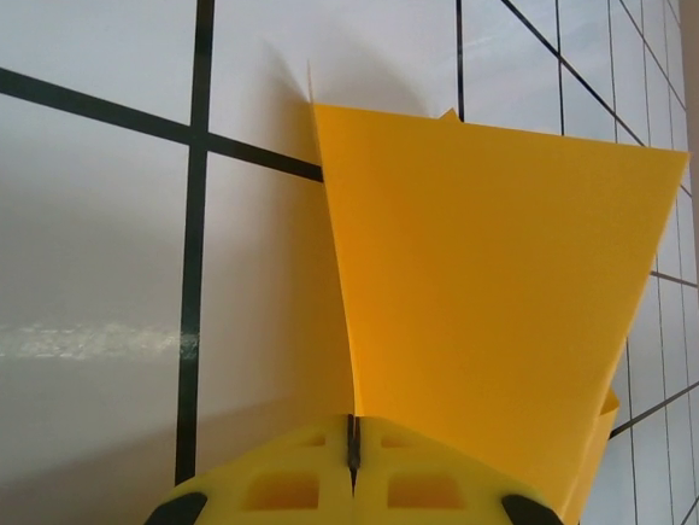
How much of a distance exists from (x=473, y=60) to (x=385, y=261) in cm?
11.0

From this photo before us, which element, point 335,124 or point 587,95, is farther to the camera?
point 587,95

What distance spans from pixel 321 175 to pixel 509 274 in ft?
0.167

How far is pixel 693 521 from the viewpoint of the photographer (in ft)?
1.351

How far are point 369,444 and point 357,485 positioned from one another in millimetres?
12

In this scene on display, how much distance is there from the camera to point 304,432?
0.269 ft

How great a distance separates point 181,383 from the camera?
0.288 ft

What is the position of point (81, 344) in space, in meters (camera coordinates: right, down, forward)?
(-0.043, 0.013, 0.076)

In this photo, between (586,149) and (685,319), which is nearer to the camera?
(586,149)

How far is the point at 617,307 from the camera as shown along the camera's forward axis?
0.113 metres

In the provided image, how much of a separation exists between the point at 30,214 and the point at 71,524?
49mm

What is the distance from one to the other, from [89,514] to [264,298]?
1.92 inches

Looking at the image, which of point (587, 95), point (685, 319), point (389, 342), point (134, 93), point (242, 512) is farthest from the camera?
point (685, 319)

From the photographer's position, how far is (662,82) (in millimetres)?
450

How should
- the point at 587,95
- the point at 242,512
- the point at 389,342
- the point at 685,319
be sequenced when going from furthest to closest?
the point at 685,319, the point at 587,95, the point at 389,342, the point at 242,512

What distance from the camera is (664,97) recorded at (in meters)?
0.455

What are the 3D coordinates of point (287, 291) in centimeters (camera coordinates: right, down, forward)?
(-1.4, 0.7, 10.8)

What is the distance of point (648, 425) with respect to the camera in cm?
33.0

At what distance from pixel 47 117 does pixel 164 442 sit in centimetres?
5.8

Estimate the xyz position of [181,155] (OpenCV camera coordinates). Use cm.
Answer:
(-3.2, -2.1, 9.1)

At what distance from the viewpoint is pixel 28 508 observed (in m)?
0.069

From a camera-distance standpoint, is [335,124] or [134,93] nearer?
[134,93]

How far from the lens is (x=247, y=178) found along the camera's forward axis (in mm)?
102
